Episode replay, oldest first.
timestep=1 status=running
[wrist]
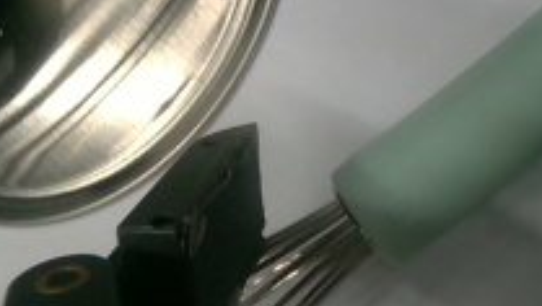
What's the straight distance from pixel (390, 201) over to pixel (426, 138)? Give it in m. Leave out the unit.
0.014
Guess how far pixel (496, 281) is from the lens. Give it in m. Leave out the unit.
0.110
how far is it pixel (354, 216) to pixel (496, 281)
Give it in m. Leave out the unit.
0.033
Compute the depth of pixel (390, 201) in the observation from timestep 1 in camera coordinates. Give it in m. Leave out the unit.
0.107
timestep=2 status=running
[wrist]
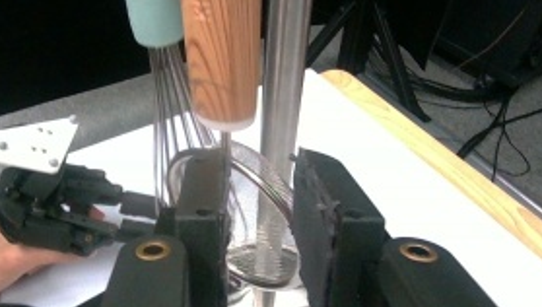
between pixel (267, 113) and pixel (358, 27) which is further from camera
pixel (358, 27)
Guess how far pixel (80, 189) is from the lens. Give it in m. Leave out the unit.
0.347
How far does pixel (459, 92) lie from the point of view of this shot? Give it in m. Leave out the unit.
1.626
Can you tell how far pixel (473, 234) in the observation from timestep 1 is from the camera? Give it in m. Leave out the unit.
0.114
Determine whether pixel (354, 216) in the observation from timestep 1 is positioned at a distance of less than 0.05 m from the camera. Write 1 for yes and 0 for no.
0
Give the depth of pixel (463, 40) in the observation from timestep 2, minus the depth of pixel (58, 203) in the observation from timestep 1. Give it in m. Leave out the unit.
1.409
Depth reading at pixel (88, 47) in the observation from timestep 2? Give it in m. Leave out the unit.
1.243
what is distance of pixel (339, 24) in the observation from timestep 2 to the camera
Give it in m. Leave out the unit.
1.556
